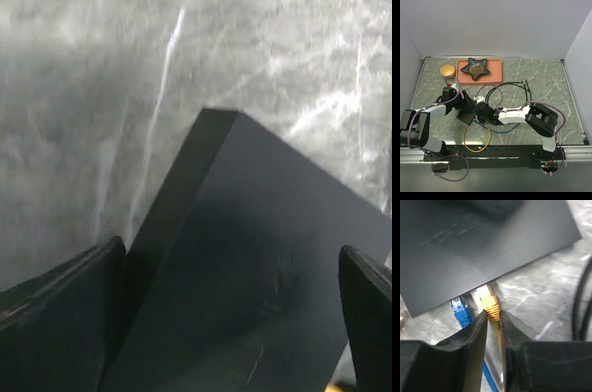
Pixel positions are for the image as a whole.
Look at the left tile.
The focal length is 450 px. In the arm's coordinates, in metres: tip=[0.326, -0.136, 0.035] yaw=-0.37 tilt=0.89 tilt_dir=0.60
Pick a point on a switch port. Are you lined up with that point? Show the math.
Switch port: at (249, 300)
Where the gripper would land if it went straight down: (229, 252)
Offset right in the picture ≈ 0.007 m
Offset up in the picture ≈ -0.019 m
Picture right, in the arm's axes = (cos(yaw), sin(yaw)) = (cos(-0.37), sin(-0.37)) = (0.932, -0.362)
Picture up, in the arm's axes = (-sin(yaw), cos(yaw)) = (0.362, 0.932)
Move = offset right × picture right + offset up × picture up = 0.007 × (0.932, -0.362) + (-0.019) × (0.362, 0.932) = (0.000, -0.020) m
Goal = tip + move = (0.326, -0.136) + (0.000, -0.020) = (0.326, -0.156) m
Distance to move = √(0.000² + (-0.020)²) = 0.02000 m
Lined up (within 0.02 m)? 0.02000 ≥ 0.02, so no
